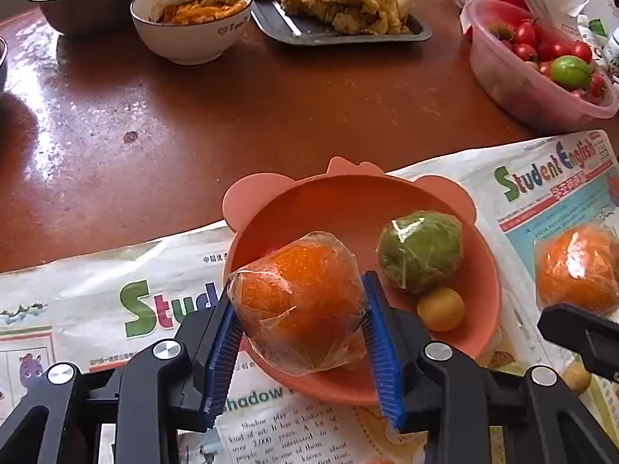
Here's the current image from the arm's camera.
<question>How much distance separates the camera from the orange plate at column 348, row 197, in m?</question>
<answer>0.223 m</answer>
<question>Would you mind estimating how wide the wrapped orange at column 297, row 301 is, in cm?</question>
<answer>3.5 cm</answer>
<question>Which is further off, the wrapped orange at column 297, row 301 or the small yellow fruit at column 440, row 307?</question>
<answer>The small yellow fruit</answer>
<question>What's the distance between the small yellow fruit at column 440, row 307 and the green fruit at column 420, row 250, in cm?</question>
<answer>3.5 cm</answer>
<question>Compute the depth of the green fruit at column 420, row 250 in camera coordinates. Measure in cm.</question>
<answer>18.1 cm</answer>
